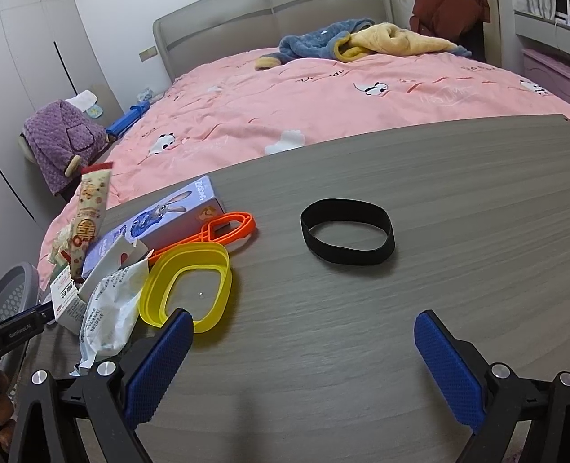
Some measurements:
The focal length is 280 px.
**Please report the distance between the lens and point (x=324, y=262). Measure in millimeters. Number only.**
183

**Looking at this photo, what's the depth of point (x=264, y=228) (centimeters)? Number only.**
22.1

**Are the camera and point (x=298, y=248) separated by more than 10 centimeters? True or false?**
True.

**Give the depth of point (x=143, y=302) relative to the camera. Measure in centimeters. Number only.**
18.0

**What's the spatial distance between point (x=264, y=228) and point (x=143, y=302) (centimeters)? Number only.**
11.1

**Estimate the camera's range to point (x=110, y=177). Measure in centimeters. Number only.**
25.5

